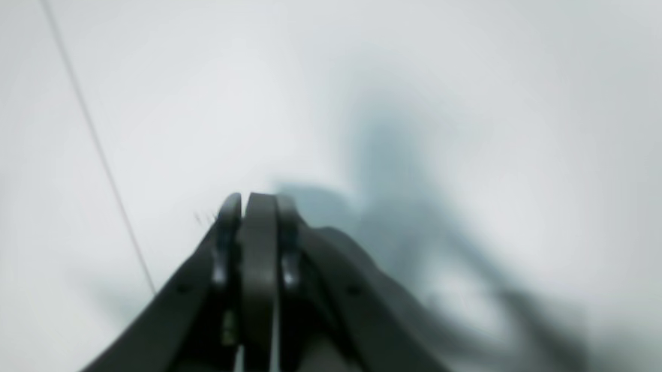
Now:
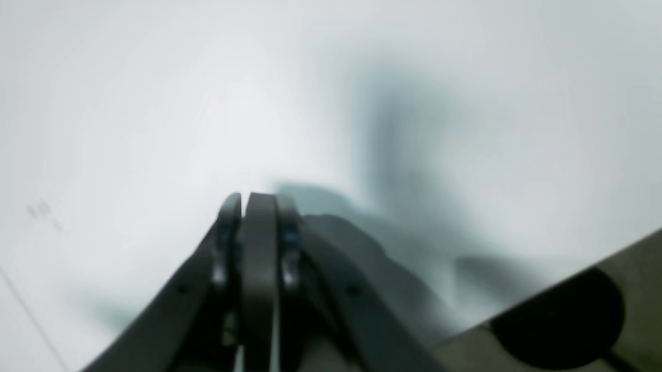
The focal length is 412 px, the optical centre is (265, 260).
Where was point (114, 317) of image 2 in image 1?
hidden
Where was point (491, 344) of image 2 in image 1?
out of view
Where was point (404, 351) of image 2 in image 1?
on the gripper
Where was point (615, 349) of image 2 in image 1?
out of view
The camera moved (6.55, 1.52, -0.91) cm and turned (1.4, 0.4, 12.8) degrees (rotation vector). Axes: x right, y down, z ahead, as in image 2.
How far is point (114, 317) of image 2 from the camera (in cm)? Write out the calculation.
In image 1: hidden, so can't triangulate
Estimated depth ≈ 17.0 cm
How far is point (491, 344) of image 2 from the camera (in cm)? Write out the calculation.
In image 1: out of view, so can't triangulate
Estimated depth ≈ 81.3 cm
